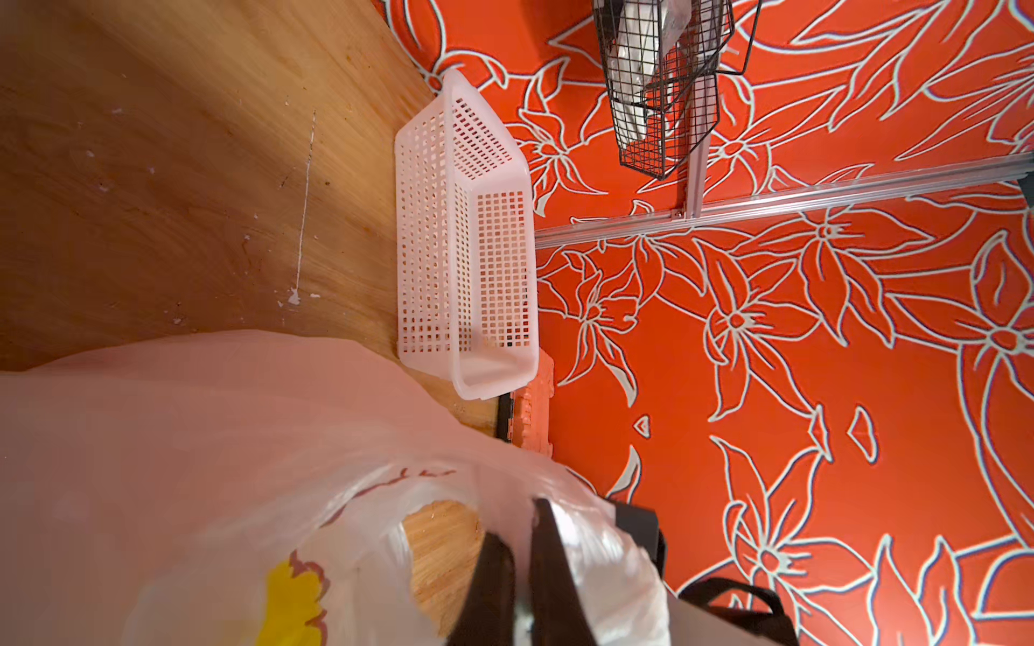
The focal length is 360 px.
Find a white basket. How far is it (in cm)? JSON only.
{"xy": [468, 303], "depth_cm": 59.8}
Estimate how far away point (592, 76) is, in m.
0.547
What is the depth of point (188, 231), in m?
0.249
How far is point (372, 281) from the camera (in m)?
0.406
